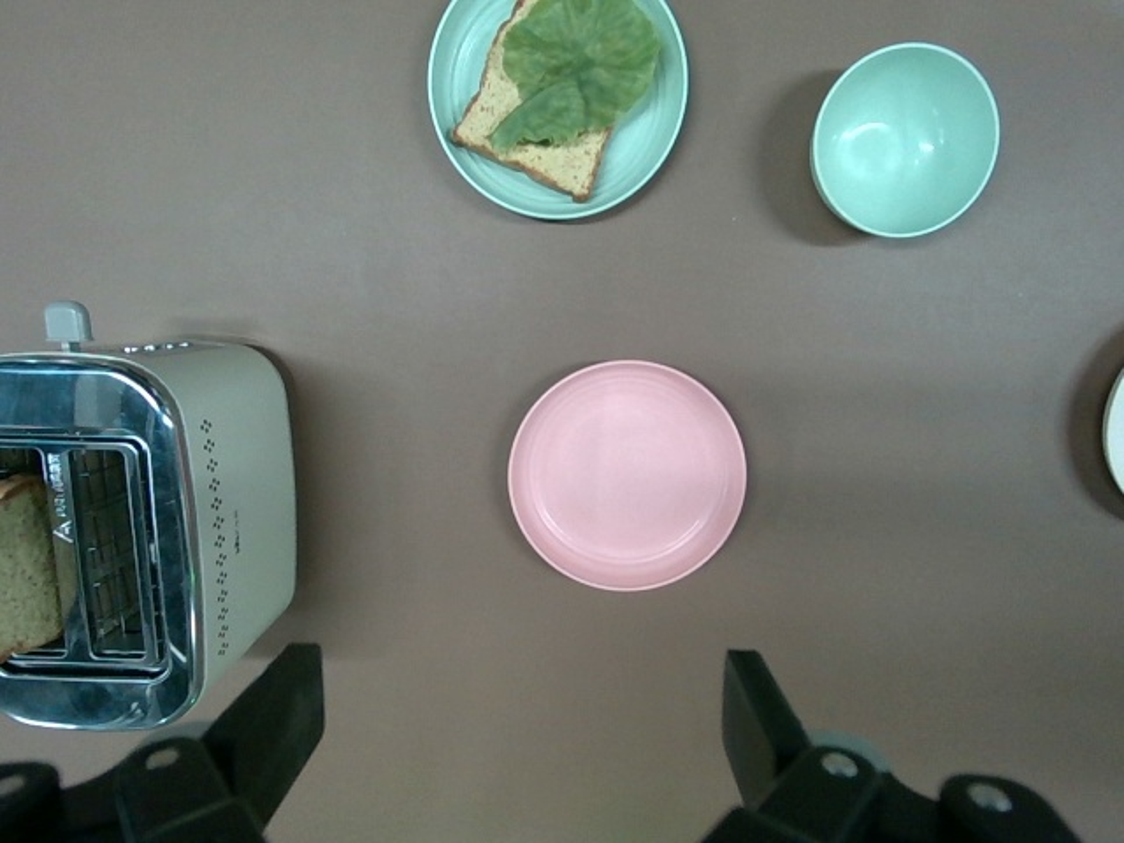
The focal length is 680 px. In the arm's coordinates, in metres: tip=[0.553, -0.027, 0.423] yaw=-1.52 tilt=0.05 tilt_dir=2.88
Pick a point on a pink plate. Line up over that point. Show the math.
Pink plate: pixel (627, 476)
Going straight down, the gripper lands at: (564, 432)
Offset right in the picture: about 0.054 m
Offset up in the picture: about -0.040 m
Picture right, in the arm's axes = (cos(yaw), sin(yaw)) = (cos(-1.52), sin(-1.52)) = (0.051, -0.999)
Picture up, in the arm's axes = (-sin(yaw), cos(yaw)) = (0.999, 0.051)
Move = offset right * picture right + offset up * picture up = 0.054 * (0.051, -0.999) + (-0.040) * (0.999, 0.051) = (-0.037, -0.056) m
New position = tip + move = (0.553, -0.027) + (-0.037, -0.056) = (0.516, -0.083) m
Distance to move = sqrt((-0.037)^2 + (-0.056)^2) = 0.067 m
Lined up to begin with (within 0.02 m)? 0.067 >= 0.02, so no
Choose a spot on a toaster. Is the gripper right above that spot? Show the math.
Toaster: pixel (141, 525)
Going straight down, the gripper lands at: (564, 432)
Offset right in the picture: about -0.264 m
Offset up in the picture: about -0.031 m
Picture right, in the arm's axes = (cos(yaw), sin(yaw)) = (cos(-1.52), sin(-1.52)) = (0.051, -0.999)
Picture up, in the arm's axes = (-sin(yaw), cos(yaw)) = (0.999, 0.051)
Move = offset right * picture right + offset up * picture up = -0.264 * (0.051, -0.999) + (-0.031) * (0.999, 0.051) = (-0.044, 0.262) m
New position = tip + move = (0.553, -0.027) + (-0.044, 0.262) = (0.509, 0.235) m
Distance to move = sqrt((-0.044)^2 + 0.262^2) = 0.266 m
Lined up (within 0.02 m)? 0.266 >= 0.02, so no
